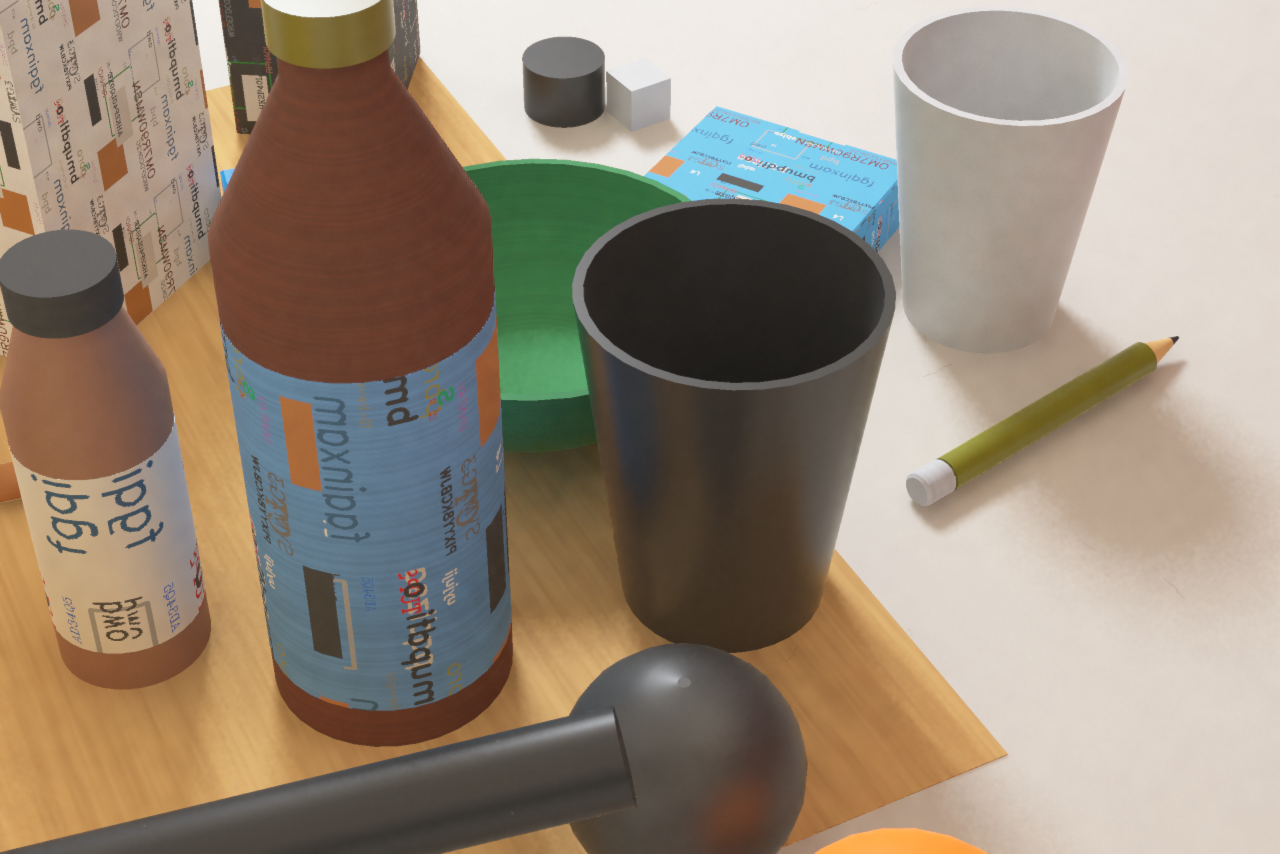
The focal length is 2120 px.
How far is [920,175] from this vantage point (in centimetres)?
69.9

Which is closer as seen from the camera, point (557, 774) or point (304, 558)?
point (557, 774)

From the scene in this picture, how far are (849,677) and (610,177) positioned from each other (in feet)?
0.693

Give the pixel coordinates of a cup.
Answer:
(724, 453)

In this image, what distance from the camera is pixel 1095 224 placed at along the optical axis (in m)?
0.798

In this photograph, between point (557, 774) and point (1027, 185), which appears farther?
point (1027, 185)

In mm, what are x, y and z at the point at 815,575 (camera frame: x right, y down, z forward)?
(51, 43, 619)

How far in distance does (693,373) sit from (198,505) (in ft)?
0.543

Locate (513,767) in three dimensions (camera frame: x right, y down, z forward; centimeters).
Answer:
(-2.6, 7.0, 43.5)

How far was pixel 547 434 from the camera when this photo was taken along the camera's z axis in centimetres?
65.5

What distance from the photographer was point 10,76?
647 mm

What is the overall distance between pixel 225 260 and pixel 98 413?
70mm

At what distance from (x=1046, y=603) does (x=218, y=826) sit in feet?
0.972

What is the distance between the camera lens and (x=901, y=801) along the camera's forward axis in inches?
22.99

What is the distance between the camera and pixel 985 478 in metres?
0.687

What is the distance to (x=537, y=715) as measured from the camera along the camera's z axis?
0.607 m

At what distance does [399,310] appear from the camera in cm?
50.4

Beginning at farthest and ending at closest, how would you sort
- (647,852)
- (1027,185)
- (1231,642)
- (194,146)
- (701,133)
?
(701,133) → (194,146) → (1027,185) → (1231,642) → (647,852)
